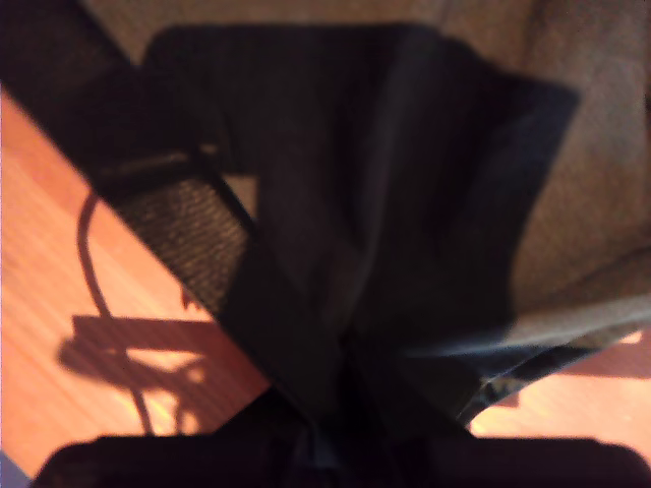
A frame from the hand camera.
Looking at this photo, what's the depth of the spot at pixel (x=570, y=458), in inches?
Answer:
2.1 in, roughly.
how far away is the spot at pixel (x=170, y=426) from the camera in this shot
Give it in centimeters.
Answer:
It's 16.0 cm away.
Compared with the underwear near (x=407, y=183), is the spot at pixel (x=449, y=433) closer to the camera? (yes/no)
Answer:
yes
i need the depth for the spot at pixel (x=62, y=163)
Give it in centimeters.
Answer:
The depth is 14.7 cm.
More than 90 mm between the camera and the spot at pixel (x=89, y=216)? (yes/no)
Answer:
yes
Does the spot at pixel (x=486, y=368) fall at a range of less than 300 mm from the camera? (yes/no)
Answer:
yes
